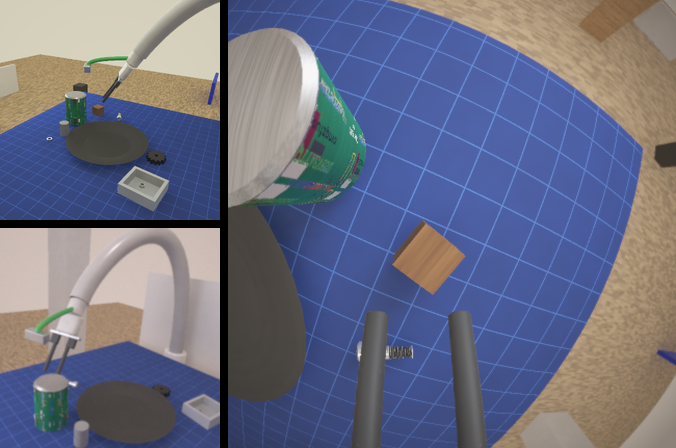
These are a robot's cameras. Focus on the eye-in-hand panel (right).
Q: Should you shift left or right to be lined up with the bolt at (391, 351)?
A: left
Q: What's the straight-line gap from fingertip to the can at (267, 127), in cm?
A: 10.5 centimetres
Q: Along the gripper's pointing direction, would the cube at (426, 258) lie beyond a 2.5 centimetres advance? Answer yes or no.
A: yes
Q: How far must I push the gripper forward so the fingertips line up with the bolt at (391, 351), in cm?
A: 1.0 centimetres
